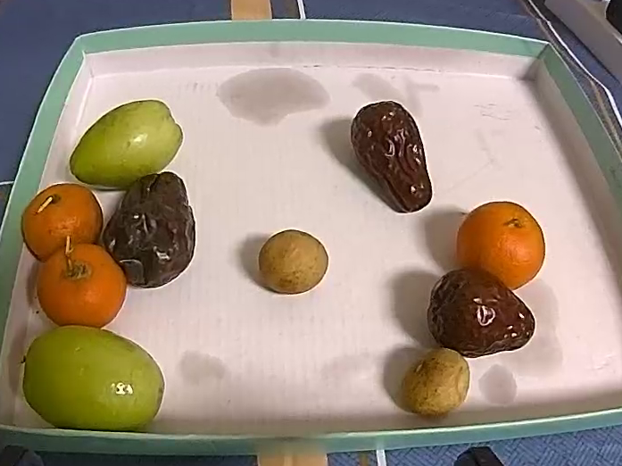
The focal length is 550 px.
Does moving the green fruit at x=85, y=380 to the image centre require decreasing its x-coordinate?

No

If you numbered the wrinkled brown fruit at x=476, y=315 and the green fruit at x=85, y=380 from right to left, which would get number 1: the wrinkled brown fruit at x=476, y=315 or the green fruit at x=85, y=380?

The wrinkled brown fruit

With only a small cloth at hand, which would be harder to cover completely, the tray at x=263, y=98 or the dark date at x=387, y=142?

The tray

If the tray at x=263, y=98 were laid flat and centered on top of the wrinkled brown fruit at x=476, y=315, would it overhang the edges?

Yes

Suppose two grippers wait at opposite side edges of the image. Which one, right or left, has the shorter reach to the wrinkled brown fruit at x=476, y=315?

Right

